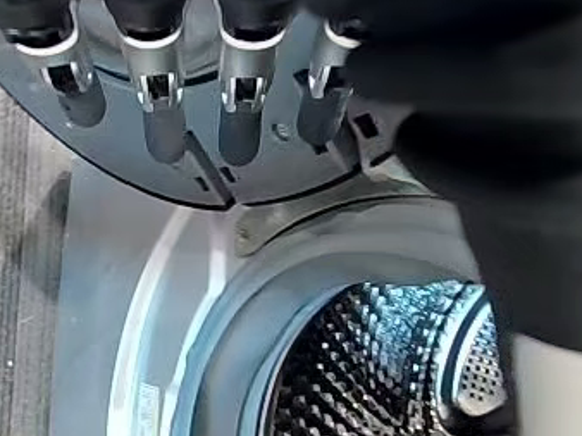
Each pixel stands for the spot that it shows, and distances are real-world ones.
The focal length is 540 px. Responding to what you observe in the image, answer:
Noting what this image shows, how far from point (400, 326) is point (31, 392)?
44.2 cm

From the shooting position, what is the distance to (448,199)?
71 millimetres

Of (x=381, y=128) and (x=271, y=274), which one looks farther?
(x=271, y=274)

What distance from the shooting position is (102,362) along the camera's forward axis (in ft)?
1.430

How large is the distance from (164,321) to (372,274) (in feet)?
0.597

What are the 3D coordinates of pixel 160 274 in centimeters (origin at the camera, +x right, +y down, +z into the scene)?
(-9.8, 4.3, 39.7)

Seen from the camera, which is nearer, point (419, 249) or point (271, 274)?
point (419, 249)

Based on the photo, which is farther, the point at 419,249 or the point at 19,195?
the point at 19,195

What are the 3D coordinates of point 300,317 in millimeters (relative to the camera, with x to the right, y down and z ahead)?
(5, 60, 321)

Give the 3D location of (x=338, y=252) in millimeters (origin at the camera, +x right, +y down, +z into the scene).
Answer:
(23, 17, 269)

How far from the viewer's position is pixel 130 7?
3.92 inches

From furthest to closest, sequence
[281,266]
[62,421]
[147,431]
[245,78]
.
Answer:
[62,421] > [147,431] > [281,266] > [245,78]

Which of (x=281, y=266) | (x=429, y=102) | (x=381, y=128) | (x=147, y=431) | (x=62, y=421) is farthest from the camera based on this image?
(x=62, y=421)

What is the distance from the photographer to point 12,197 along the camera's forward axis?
532mm

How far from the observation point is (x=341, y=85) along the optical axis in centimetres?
15.1

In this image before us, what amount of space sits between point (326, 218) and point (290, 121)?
2.14 inches

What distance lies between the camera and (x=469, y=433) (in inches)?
27.16

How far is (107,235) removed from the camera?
0.468 m

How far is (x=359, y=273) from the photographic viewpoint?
274mm

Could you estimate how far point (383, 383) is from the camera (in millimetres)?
679

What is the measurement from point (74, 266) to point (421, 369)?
44.9cm

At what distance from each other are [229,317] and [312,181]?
0.447ft
